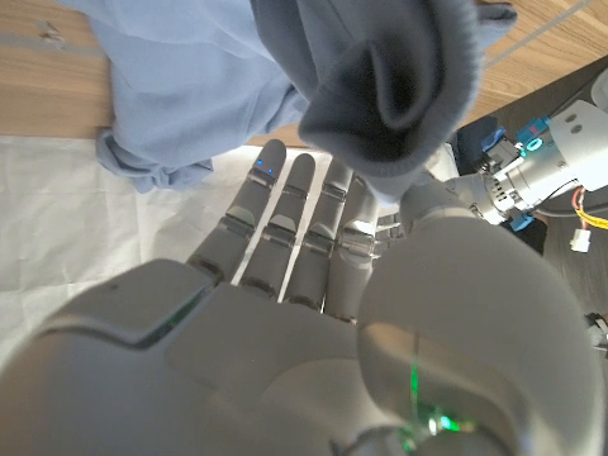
Please report the distance between the lens and the spot at (x=10, y=270).
1) 1019 mm
2) 726 mm
3) 517 mm
-> 3
Which of the two, the spot at (x=103, y=177) or the spot at (x=38, y=62), is further from the camera?
1) the spot at (x=38, y=62)
2) the spot at (x=103, y=177)
-> 2
From the viewpoint of this shot, is the spot at (x=104, y=175) under 1200 mm away?
1) No
2) Yes
-> 2
is the spot at (x=139, y=198) more distant from the lens than the spot at (x=38, y=42)
1) No
2) Yes
-> 2
The spot at (x=107, y=75) — depth?
1) 228 mm
2) 404 mm
3) 72 mm
4) 128 mm
-> 2
Now find how far the spot at (x=103, y=177) is from the spot at (x=38, y=62).
1) 270 mm
2) 145 mm
3) 42 mm
4) 78 mm
-> 1
